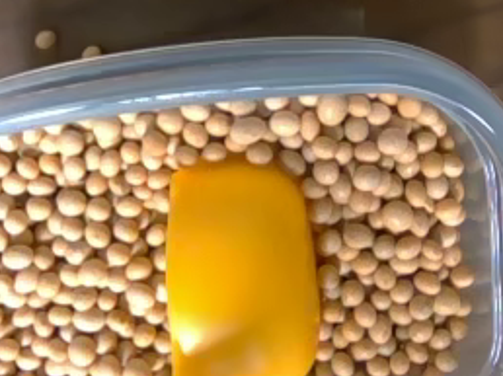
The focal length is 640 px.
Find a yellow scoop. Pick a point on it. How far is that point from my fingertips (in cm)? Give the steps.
Where the fingertips would meet: pixel (266, 330), depth: about 9.5 cm
Yellow scoop: pixel (244, 308), depth: about 15.6 cm
Forward = object depth - fingertip depth = 15.6 - 9.5 = 6.1 cm
Right of the fingertips: about -0.5 cm
Down from the fingertips: about 1.7 cm
Straight-line distance = sqrt(forward^2 + right^2 + down^2) = sqrt(6.1^2 + (-0.5)^2 + 1.7^2) = 6.4 cm
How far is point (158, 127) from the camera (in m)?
0.159
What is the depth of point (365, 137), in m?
0.159
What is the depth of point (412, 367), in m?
0.177
